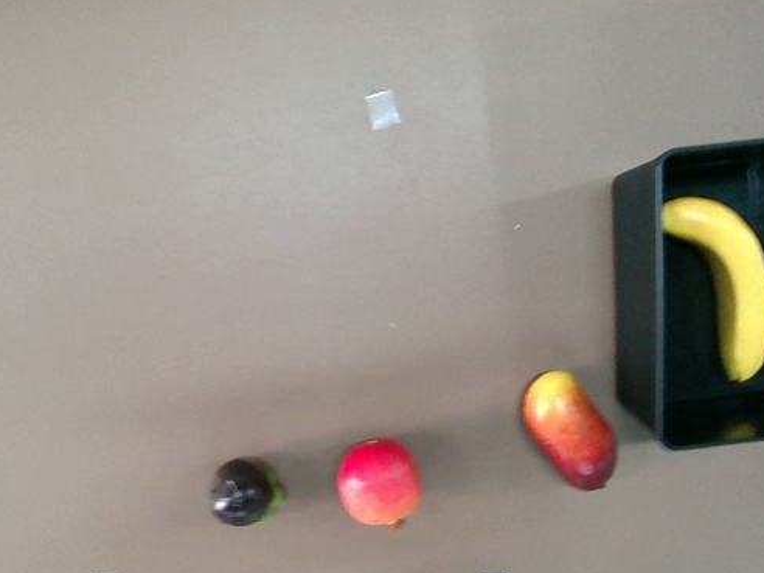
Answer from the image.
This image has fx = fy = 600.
If the apple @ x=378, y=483 were slid straight toward the banana, would it move right or left across the image? right
If this image loads line by line from the top down, which of the apple or the banana appears on screen first? the banana
Starting at the apple in the picture, which horizontal direction leads away from the banana, left or right? left
